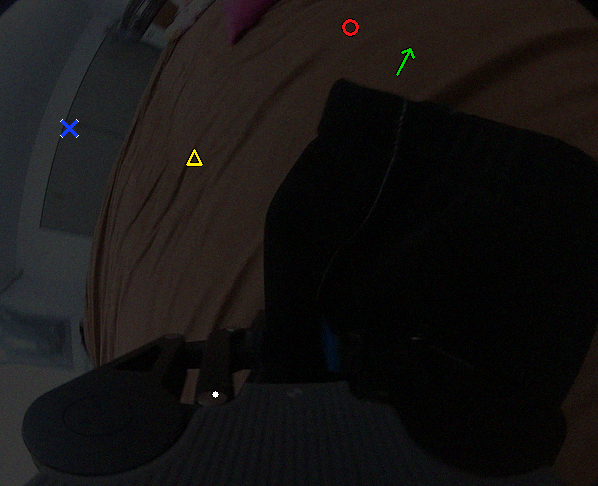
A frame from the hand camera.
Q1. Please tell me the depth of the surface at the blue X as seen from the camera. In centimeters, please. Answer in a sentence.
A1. Relative to the camera, the surface at the blue X sits at a depth of 212 cm.

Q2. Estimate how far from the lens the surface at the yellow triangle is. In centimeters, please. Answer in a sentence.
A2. Seen from the camera, the surface at the yellow triangle lies at a depth of 36 cm.

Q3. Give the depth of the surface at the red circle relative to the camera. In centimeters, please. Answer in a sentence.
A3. The depth at the surface at the red circle is 19 cm.

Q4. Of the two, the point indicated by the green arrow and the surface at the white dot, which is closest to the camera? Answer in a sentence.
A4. Of the point indicated by the green arrow and the surface at the white dot, the shallower in depth is the surface at the white dot.

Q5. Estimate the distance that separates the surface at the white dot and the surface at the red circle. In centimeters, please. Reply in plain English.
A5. Straight-line distance, the surface at the white dot to the surface at the red circle: 28 cm.

